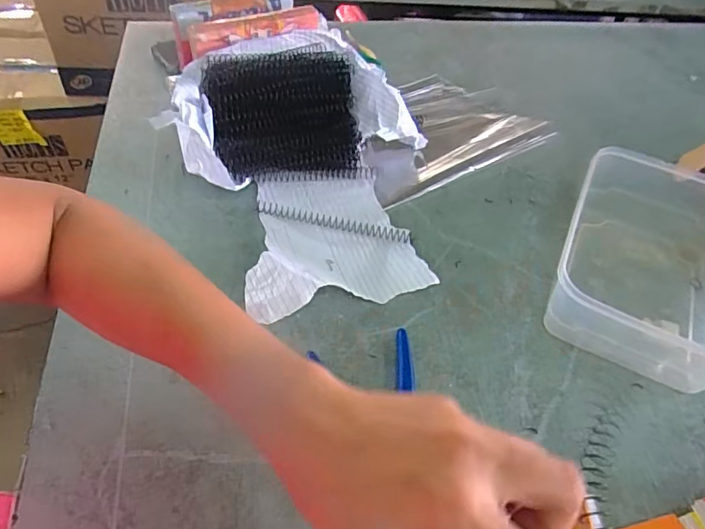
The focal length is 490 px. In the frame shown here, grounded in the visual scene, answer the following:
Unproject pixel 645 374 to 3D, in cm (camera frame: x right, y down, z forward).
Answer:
(24.7, 9.3, 43.2)

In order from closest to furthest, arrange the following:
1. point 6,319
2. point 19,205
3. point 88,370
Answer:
point 19,205 < point 88,370 < point 6,319

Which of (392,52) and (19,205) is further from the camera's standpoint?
(392,52)

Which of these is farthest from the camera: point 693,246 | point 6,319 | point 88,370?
point 6,319

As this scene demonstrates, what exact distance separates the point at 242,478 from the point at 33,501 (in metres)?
0.136

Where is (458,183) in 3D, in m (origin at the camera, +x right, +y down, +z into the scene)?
(0.123, -0.094, 0.582)

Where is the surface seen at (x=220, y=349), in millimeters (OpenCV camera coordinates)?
(-62, 40, 227)

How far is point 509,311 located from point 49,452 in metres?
0.387

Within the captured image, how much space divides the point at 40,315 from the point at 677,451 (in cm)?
151.1

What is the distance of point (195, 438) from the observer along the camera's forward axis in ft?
1.138

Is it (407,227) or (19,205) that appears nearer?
(19,205)

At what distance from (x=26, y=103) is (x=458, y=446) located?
4.826 ft

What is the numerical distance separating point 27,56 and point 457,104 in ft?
4.312

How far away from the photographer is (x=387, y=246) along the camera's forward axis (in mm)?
494

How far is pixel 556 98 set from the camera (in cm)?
74.5

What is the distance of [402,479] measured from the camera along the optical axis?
0.179 metres

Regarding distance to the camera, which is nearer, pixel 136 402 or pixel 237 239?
pixel 136 402

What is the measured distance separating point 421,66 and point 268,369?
760 millimetres

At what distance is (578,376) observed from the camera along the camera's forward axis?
42.2 centimetres

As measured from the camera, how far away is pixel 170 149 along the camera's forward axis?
1.814ft

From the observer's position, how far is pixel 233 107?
1.760 feet

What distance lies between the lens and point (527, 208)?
0.573m

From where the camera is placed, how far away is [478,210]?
0.556 meters
